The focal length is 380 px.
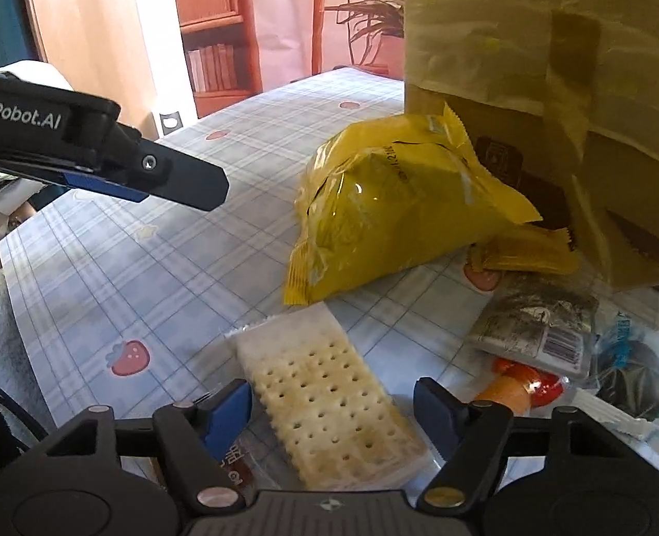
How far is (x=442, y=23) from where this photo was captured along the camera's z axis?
204mm

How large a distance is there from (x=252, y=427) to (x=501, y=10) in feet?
0.827

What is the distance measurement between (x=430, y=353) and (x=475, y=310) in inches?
1.53

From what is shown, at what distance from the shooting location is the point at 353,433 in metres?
0.119

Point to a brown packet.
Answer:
(236, 470)

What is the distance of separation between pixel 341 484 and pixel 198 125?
0.438 metres

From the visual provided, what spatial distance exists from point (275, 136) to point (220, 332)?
0.813ft

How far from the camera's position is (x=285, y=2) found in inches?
22.72

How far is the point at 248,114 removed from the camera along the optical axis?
1.438 ft

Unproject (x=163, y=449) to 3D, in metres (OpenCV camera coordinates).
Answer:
(-0.034, 0.037, 0.067)

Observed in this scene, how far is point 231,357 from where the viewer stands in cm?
18.2

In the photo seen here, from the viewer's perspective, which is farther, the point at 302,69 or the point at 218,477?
the point at 302,69

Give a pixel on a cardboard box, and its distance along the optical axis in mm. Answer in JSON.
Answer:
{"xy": [593, 102], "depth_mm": 165}

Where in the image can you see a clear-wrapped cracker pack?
[329,403]

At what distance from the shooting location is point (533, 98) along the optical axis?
19.1cm

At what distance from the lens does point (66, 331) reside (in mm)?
201

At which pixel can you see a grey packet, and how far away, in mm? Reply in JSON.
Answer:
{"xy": [541, 330], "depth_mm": 167}

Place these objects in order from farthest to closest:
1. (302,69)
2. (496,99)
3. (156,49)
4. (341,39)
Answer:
(156,49) > (302,69) > (341,39) > (496,99)

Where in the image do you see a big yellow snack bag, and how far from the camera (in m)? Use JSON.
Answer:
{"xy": [386, 206], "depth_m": 0.177}

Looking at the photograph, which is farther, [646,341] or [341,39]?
[341,39]

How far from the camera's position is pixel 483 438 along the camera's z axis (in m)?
0.072

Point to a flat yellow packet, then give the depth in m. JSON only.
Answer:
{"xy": [525, 255], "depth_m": 0.209}

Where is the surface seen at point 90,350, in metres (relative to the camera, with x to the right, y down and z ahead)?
(-0.138, 0.046, 0.189)
